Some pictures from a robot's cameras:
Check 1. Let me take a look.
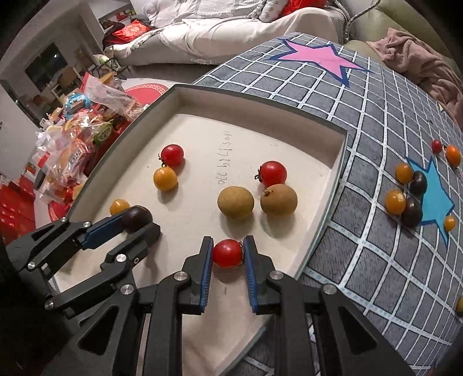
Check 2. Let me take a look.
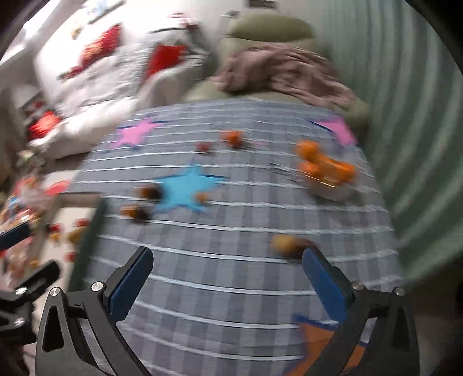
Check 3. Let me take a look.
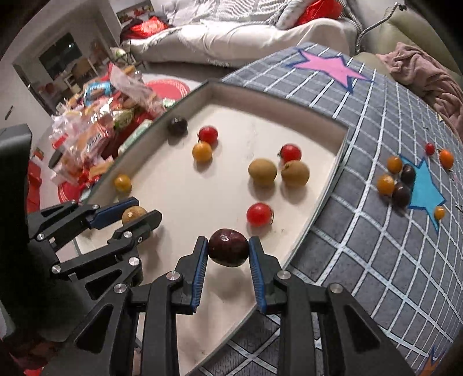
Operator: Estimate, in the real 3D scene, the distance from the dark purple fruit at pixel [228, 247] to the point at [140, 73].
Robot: roughly 31.8 inches
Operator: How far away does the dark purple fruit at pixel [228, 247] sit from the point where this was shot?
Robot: 4.2 inches from the camera.
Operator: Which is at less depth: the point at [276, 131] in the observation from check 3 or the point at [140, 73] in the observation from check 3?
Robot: Closer: the point at [276, 131] in the observation from check 3
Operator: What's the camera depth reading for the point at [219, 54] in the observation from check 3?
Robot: Depth: 37.7 inches.
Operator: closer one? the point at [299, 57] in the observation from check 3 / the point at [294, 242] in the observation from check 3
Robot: The point at [294, 242] in the observation from check 3 is nearer the lens.
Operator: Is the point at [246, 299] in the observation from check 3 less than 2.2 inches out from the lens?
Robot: no
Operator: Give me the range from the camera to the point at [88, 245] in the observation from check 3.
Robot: Approximately 6.6 inches.
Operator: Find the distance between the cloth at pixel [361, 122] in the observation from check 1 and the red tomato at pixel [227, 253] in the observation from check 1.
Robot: 8.6 inches
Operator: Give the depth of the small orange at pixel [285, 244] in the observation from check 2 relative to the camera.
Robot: Looks like 8.0 inches.
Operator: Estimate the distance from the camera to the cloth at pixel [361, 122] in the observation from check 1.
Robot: The depth is 6.3 inches.
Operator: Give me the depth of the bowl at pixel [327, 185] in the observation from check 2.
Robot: Somewhere near 9.2 inches.
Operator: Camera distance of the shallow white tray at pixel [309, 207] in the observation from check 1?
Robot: It's roughly 5.2 inches from the lens.
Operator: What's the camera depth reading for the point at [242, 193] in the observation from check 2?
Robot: It's 11.1 inches away.
